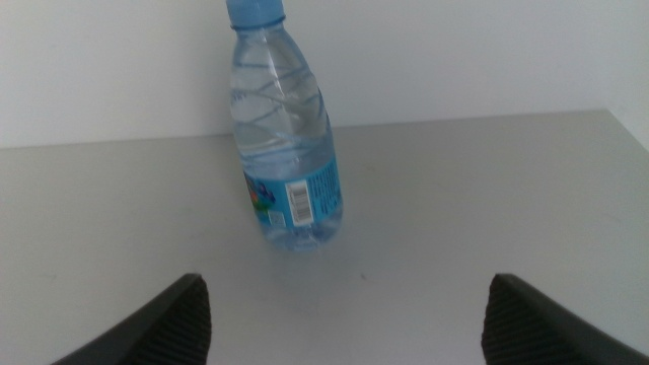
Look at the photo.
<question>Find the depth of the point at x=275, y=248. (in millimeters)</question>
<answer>approx. 348 millimeters</answer>
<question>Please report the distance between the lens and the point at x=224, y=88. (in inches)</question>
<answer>approx. 19.8 inches</answer>
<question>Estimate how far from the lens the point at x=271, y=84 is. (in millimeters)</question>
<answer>approx. 296 millimeters</answer>
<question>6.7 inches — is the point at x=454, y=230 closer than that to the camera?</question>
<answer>no</answer>
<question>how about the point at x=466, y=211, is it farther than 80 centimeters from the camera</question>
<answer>no</answer>
